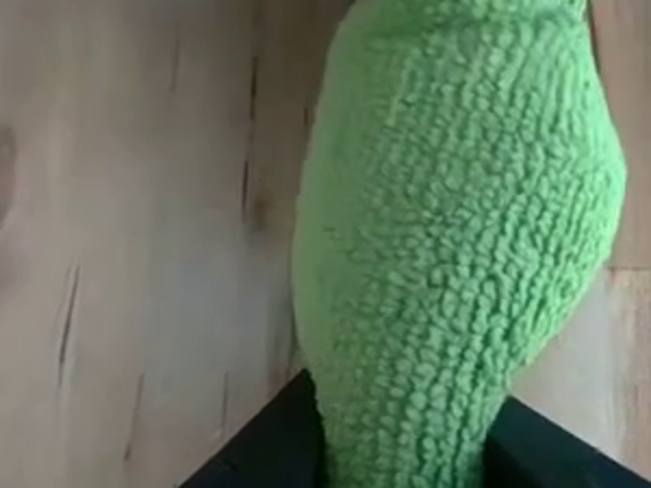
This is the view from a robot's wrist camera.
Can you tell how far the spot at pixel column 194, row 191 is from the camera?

12.1 cm.

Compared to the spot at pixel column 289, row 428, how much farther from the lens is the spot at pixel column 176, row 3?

5.0 cm.

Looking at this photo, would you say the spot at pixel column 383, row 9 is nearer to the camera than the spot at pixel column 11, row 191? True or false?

True.

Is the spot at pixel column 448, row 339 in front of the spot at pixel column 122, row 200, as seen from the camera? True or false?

True.

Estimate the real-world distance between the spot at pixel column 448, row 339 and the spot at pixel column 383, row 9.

4.4 cm.

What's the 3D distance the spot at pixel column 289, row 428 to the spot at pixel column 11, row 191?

6.9 cm.

